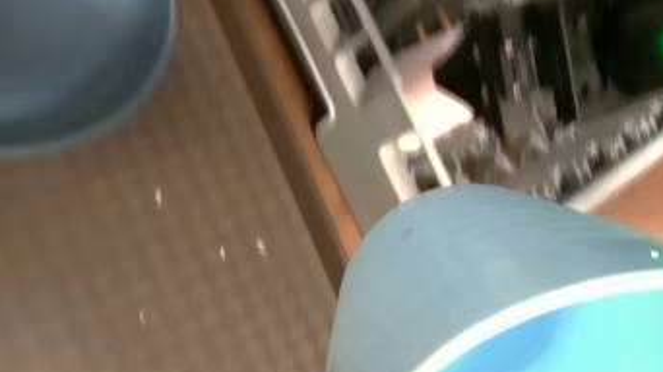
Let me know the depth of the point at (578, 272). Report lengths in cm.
6.7
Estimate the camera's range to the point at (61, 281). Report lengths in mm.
368
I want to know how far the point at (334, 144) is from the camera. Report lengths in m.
0.471
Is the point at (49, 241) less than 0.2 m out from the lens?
Nope
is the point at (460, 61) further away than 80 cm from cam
Nope
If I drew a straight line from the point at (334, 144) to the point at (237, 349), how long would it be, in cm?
16.3
